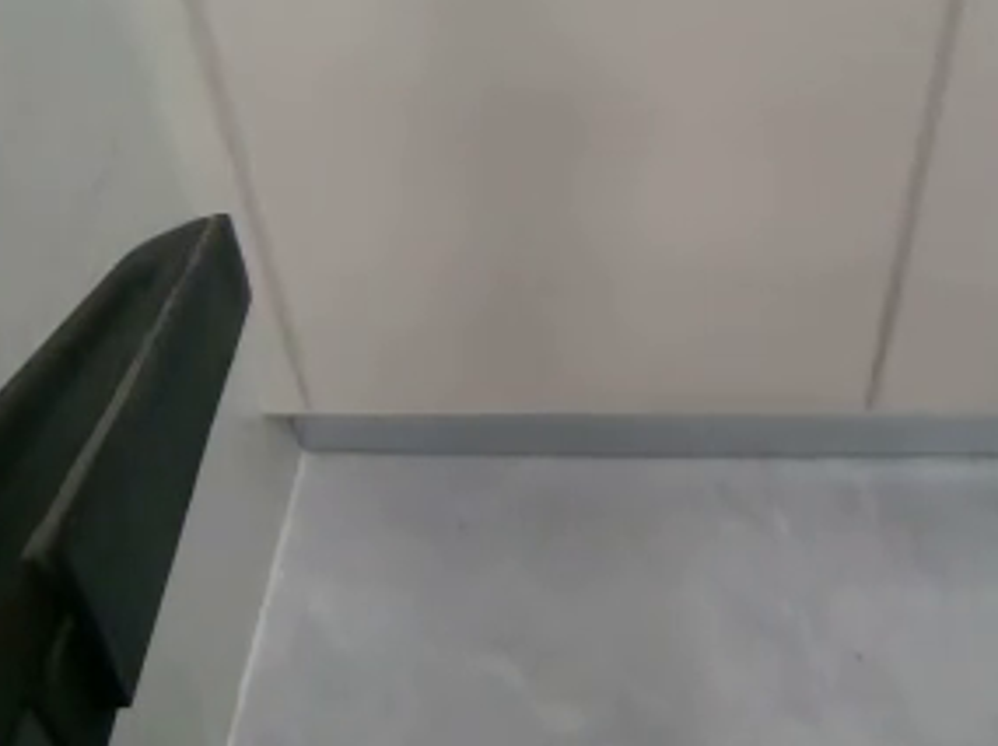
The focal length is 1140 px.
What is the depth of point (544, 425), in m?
0.918
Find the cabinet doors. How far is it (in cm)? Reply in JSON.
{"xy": [593, 5], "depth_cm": 59.8}
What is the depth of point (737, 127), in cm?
65.1
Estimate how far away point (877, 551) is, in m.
0.874
